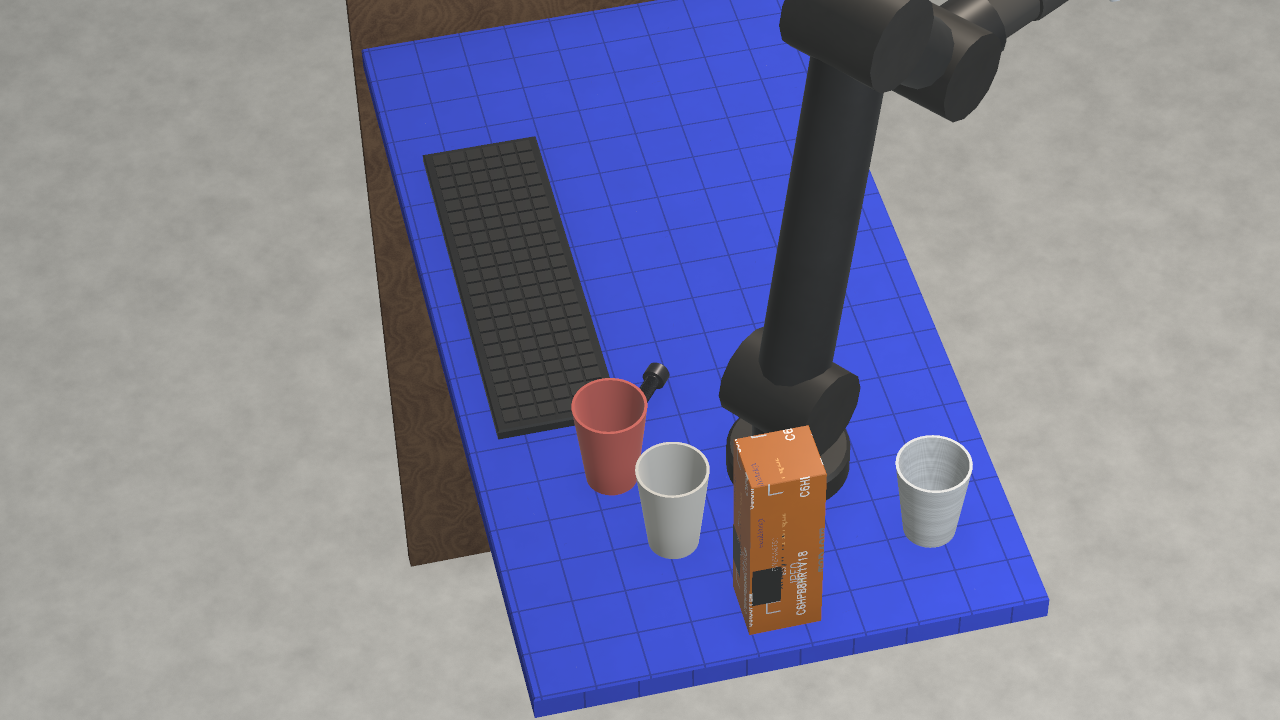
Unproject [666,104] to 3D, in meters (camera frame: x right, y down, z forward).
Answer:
(0.030, -0.294, 3.589)

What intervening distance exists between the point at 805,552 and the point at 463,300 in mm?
569

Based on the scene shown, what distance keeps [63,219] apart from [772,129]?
1.659 m

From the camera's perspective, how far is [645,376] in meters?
3.276

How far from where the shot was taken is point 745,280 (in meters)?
3.391

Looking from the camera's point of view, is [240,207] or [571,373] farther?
[240,207]

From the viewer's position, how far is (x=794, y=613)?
3047 millimetres

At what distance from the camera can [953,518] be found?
3099 millimetres

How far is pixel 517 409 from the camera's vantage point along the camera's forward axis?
324.8 centimetres

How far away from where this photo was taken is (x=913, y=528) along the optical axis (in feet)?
10.208

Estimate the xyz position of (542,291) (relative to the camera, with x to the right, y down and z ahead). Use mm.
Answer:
(-105, -74, 3361)

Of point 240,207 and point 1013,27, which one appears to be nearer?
point 1013,27

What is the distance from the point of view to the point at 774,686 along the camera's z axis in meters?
4.198

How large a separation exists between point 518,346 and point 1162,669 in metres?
1.297

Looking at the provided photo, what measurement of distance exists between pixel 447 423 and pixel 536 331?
86.0 centimetres

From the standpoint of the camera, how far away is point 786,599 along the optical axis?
302.8 cm

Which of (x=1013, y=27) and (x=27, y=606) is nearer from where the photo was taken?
(x=1013, y=27)
